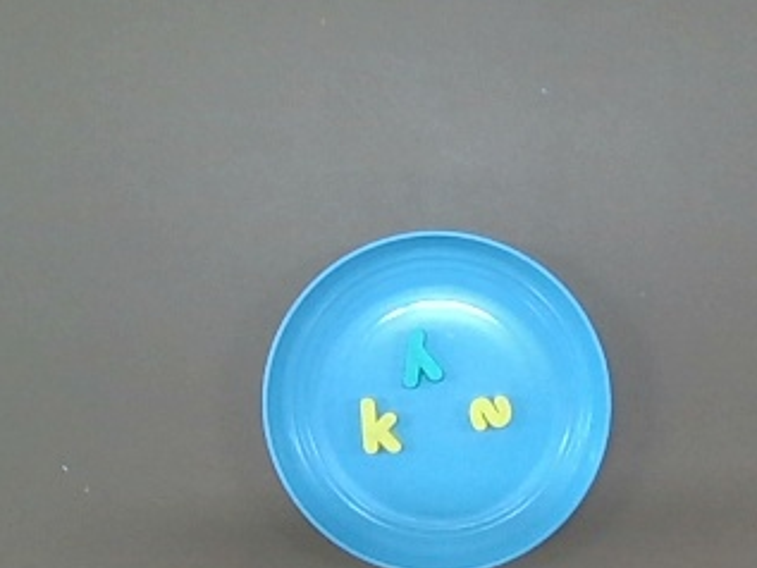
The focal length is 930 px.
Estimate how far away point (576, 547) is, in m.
0.56
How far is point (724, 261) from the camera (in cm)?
54.4
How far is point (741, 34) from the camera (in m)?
0.53
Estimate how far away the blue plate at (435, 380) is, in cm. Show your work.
True size: about 19.7 cm
Edges: (263, 403), (610, 403)
Size in pixels = 610 - 263 = 347 px
Depth = focal length * true size / size in pixels = 930 * 19.7 / 347 = 52.8 cm
